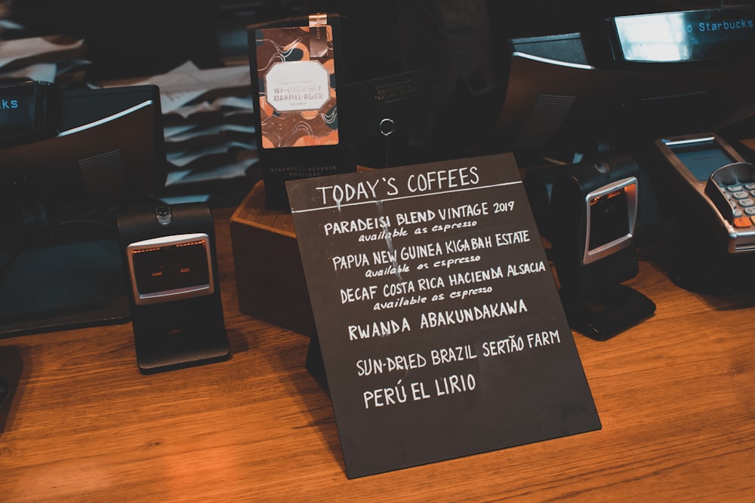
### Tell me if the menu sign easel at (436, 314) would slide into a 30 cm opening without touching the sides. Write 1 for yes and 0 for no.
1

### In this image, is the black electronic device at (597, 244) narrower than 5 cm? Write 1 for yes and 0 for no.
0

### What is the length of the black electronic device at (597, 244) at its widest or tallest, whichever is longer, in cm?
17.6

